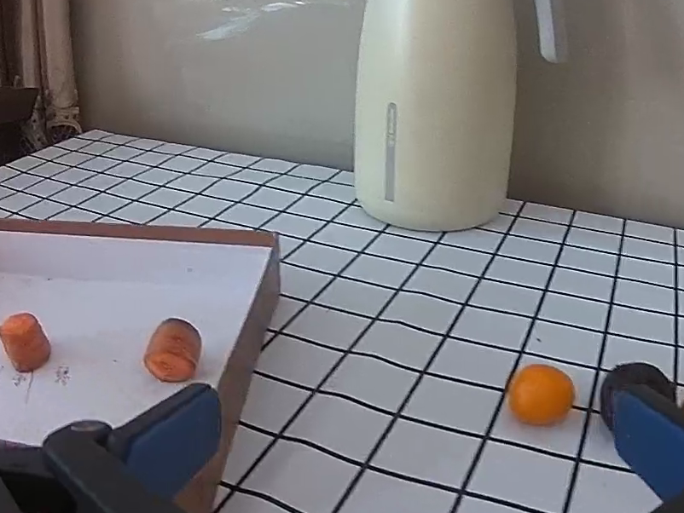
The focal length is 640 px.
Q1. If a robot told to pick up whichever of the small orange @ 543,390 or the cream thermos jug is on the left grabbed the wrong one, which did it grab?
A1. the small orange

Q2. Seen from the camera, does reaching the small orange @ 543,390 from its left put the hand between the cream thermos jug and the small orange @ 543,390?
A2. yes

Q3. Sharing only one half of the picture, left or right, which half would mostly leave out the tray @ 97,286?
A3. right

